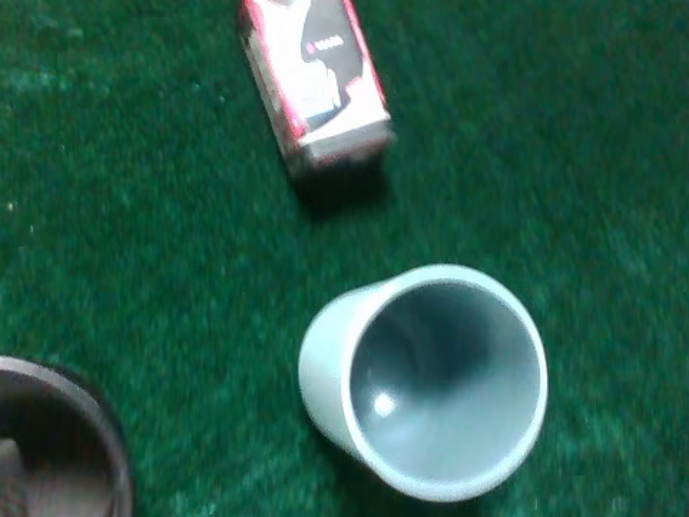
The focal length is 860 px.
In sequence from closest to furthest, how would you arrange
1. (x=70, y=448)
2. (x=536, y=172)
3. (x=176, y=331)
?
(x=70, y=448)
(x=176, y=331)
(x=536, y=172)

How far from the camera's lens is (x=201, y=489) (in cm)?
36.2

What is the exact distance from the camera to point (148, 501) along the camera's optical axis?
0.357 m

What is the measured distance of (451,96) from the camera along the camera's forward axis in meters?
0.408

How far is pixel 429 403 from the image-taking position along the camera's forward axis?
14.50 inches

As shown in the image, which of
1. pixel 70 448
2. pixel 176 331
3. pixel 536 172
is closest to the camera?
pixel 70 448

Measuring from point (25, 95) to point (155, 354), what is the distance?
0.121m

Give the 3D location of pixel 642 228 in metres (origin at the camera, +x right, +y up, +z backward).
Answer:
(0.145, 0.015, -0.426)

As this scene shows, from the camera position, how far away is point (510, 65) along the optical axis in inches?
16.41

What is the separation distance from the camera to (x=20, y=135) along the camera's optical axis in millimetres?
358

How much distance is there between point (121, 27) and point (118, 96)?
0.098 ft

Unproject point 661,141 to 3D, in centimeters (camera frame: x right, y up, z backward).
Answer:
(15.6, 5.8, -43.3)

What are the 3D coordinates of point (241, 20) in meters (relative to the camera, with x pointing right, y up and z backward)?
(-0.043, 0.099, -0.364)

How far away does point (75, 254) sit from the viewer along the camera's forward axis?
0.359 metres

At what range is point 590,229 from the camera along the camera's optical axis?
16.49 inches

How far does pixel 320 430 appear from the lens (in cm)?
37.7

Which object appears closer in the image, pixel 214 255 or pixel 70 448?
pixel 70 448

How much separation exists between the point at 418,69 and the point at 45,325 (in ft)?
0.663

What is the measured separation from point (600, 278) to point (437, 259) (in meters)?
0.083

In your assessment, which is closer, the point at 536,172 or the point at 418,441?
the point at 418,441

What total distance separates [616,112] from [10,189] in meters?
0.283

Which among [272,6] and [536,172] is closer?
[272,6]

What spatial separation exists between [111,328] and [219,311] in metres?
0.046
